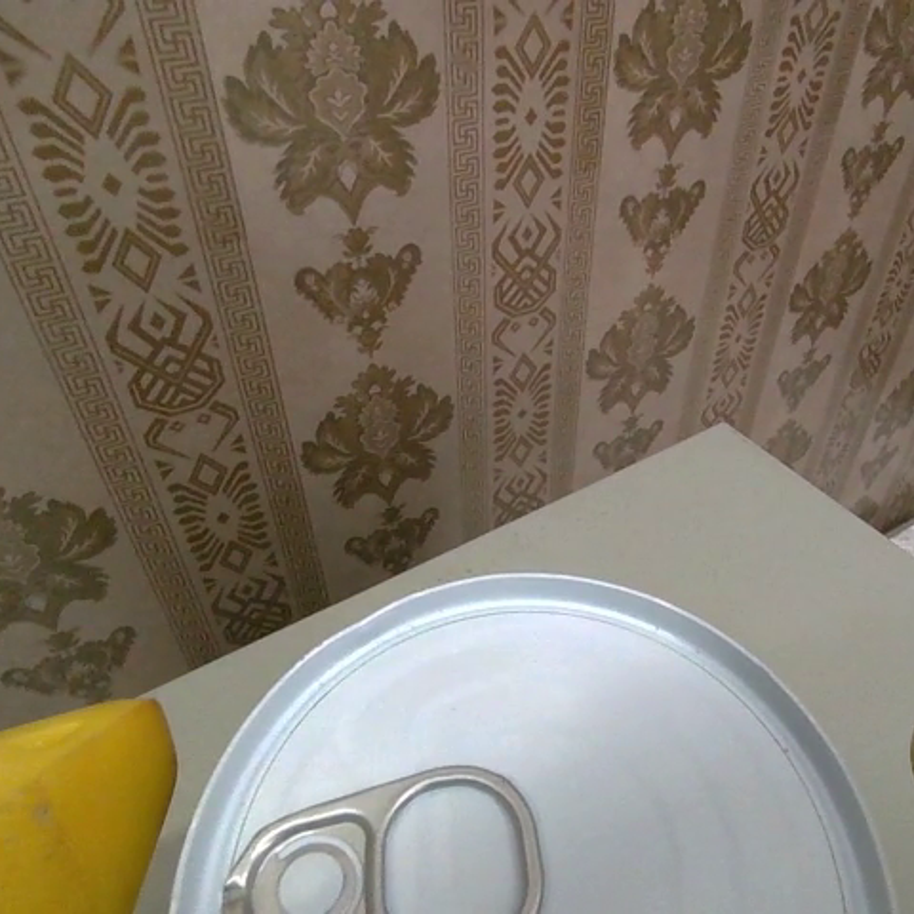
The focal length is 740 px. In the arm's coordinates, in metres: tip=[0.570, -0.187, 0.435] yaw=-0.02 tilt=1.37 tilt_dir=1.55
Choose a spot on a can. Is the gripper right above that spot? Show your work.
Can: pixel (532, 743)
Where the gripper would land: (542, 729)
Error right in the image ≈ -0.001 m
Error up in the image ≈ -0.003 m
Image right, in the arm's axes = (cos(yaw), sin(yaw)) = (cos(-0.02), sin(-0.02)) = (1.000, -0.020)
Image up, in the arm's axes = (-sin(yaw), cos(yaw)) = (0.020, 1.000)
Move = error right × image right + error up × image up = -0.001 × (1.000, -0.020) + (-0.003) × (0.020, 1.000) = (-0.001, -0.003) m
Goal = tip + move = (0.570, -0.187) + (-0.001, -0.003) = (0.569, -0.190) m
Length of the move = √((-0.001)² + (-0.003)²) = 0.003 m
Lined up (within 0.02 m)? 0.003 < 0.02, so yes
